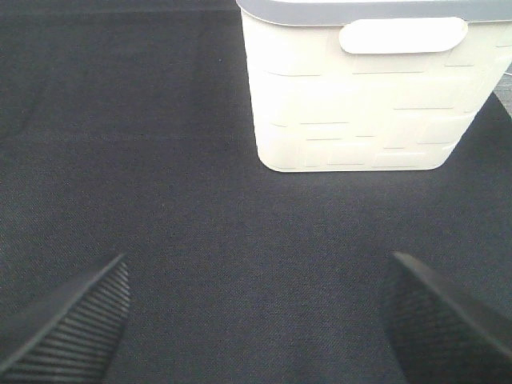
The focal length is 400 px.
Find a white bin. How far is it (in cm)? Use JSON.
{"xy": [363, 84], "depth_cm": 34.1}
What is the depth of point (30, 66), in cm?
57.8
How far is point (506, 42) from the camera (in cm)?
30.6
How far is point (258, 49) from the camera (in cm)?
32.4
